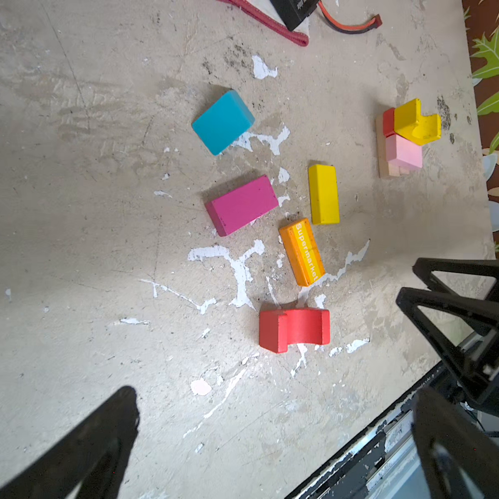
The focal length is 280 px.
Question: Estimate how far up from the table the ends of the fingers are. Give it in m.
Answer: Approx. 0.142 m.

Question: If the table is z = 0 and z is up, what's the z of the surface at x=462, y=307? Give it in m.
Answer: Approx. 0.138 m.

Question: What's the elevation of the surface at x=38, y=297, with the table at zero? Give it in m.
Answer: Approx. 0.000 m.

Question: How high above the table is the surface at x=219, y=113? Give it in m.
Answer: Approx. 0.018 m.

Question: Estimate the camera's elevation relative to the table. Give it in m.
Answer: Approx. 0.222 m.

